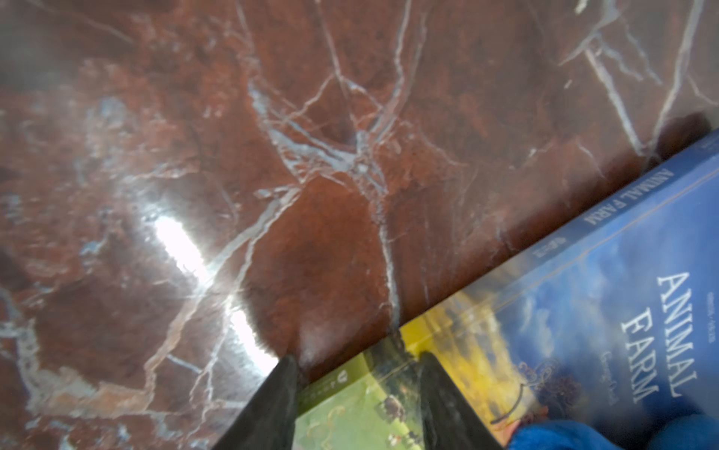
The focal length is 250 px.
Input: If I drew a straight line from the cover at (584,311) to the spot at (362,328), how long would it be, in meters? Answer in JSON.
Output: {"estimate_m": 0.088}
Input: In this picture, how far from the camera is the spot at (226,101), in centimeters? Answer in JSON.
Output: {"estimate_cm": 7.1}
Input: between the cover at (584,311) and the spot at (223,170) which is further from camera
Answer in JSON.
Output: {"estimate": "cover at (584,311)"}
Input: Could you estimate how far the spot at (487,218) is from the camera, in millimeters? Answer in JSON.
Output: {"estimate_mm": 96}
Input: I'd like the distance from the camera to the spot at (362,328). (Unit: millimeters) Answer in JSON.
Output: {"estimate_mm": 99}
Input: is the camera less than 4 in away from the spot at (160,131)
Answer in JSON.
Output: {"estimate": true}
